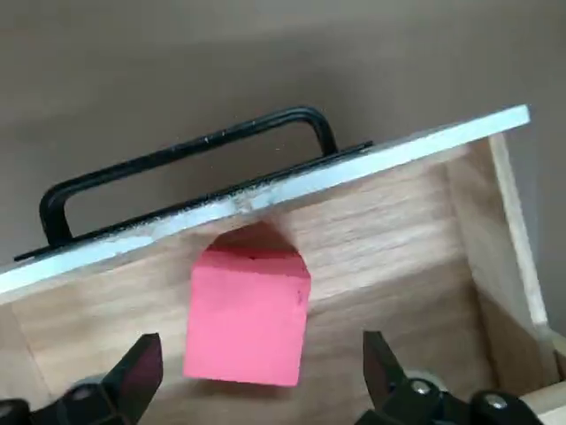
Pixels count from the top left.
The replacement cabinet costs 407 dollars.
Tell me the distance from the viewpoint to the point at pixel 248,301. Roughly 170 mm from the viewpoint.
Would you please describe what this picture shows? The picture looks down into an open wooden drawer with a black handle, holding a pink block-shaped object, with two dark gripper fingers at the bottom edge.
Can you tell how far pixel 58,379 is from the camera? That's 229 mm.
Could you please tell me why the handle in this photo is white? The handle is actually black, not white.
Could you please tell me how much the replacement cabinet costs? 407 dollars
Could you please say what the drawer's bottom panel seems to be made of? It seems to be made of light-coloured wood.
